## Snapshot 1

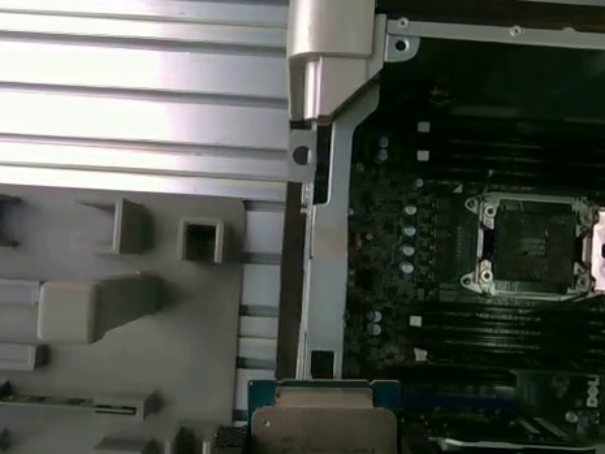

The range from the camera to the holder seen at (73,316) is 9.5 inches.
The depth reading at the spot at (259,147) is 15.6 inches.
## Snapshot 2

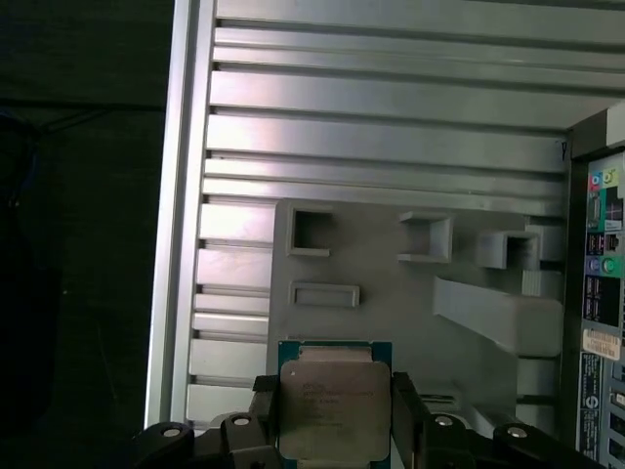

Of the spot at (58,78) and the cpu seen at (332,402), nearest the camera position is the cpu seen at (332,402).
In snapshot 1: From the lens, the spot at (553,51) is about 9.4 inches away.
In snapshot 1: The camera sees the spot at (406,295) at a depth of 14.6 inches.
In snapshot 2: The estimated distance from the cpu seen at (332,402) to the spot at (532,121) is 12.6 inches.
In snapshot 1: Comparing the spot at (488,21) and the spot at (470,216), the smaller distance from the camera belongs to the spot at (488,21).
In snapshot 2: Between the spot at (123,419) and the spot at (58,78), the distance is 43.0 inches.
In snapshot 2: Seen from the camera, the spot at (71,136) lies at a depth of 47.3 inches.
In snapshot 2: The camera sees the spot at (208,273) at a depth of 13.5 inches.
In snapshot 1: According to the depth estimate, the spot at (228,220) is 15.2 inches from the camera.
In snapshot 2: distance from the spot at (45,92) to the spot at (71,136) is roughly 6.8 inches
